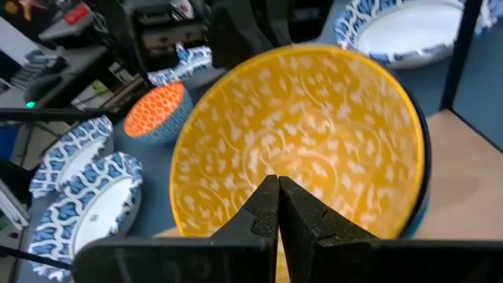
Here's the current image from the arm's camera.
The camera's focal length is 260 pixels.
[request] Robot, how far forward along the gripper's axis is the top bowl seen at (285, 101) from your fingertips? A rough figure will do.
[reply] 6 cm
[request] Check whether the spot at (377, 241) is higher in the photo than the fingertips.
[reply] no
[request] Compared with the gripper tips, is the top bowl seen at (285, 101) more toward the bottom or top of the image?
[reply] top
